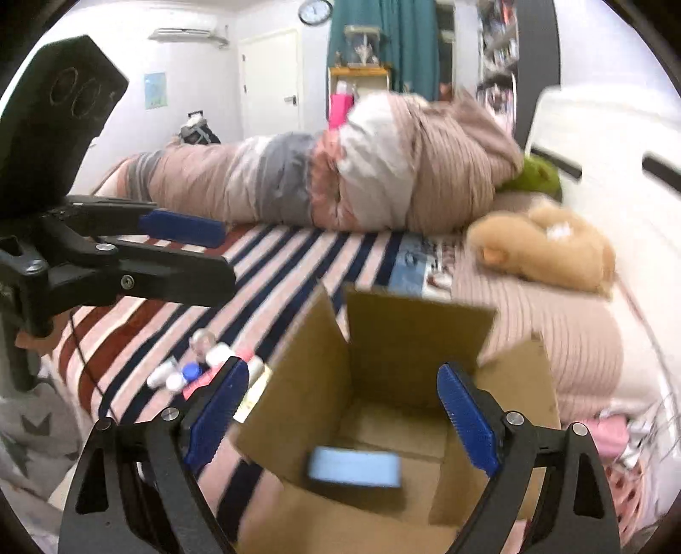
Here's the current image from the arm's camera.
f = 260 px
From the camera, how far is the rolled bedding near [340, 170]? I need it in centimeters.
About 54.6 centimeters
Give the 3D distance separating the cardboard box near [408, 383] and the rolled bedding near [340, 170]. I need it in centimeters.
About 47.0 centimeters
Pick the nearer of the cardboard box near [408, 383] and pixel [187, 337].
The cardboard box near [408, 383]
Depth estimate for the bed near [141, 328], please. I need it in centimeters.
About 39.3 centimeters
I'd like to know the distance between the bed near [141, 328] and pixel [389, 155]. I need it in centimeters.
About 60.5 centimeters
